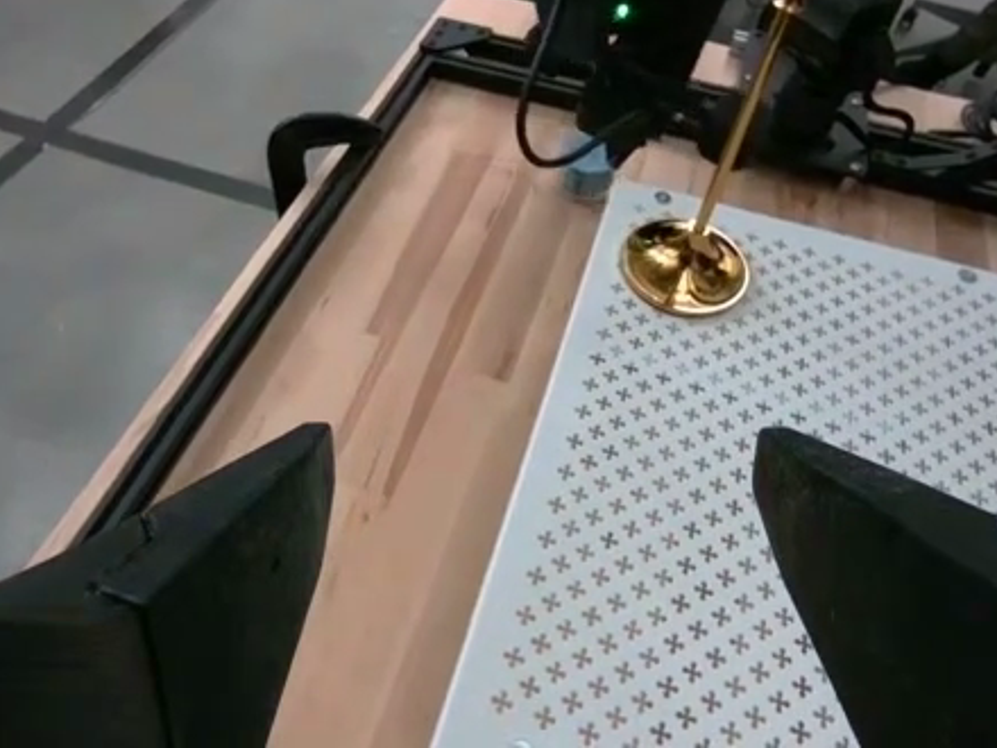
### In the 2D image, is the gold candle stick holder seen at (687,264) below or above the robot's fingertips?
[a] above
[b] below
[a]

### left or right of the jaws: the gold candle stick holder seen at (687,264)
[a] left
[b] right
[b]

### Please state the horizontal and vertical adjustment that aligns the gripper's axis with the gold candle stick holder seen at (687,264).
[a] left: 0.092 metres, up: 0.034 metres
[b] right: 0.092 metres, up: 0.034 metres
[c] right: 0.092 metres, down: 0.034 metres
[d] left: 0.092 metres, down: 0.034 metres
[c]

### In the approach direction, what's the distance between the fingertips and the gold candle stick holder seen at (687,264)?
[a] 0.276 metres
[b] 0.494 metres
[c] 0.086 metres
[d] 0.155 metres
[a]

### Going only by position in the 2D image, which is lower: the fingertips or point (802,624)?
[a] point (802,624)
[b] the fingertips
[a]

